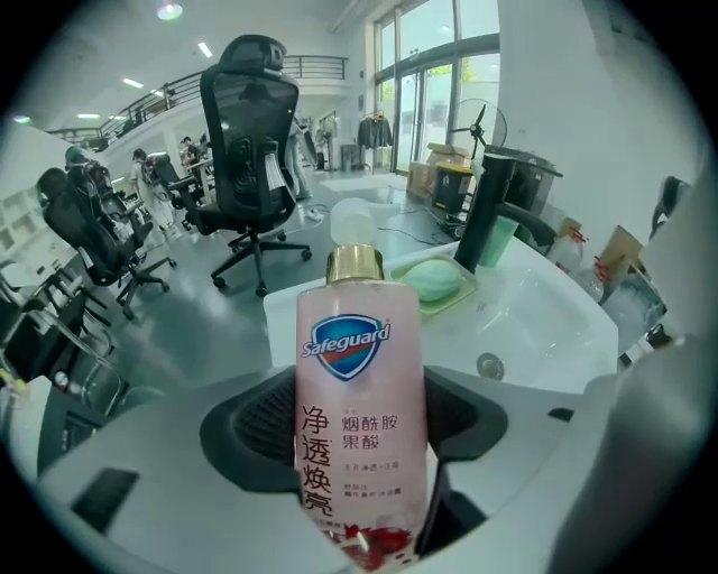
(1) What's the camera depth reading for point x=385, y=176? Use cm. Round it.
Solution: approx. 368 centimeters
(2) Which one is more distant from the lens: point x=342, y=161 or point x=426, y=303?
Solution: point x=342, y=161
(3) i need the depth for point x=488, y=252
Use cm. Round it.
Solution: approx. 26 centimeters
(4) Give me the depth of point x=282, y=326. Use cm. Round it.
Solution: approx. 19 centimeters
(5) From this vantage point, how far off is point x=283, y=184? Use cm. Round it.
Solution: approx. 74 centimeters
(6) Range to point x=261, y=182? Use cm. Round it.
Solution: approx. 63 centimeters
